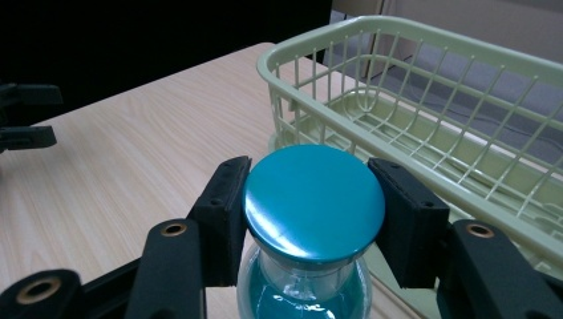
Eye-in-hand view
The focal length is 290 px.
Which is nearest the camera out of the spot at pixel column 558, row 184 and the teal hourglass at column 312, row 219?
The teal hourglass at column 312, row 219, I think.
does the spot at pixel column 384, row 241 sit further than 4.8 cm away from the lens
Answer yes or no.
yes
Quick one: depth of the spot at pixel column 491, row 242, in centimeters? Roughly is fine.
I'd estimate 6 cm.
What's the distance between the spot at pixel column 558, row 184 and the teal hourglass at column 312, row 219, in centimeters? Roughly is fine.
It's about 36 cm.
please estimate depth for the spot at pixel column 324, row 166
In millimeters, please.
The depth is 84 mm.
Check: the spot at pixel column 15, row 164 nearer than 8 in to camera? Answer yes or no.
no
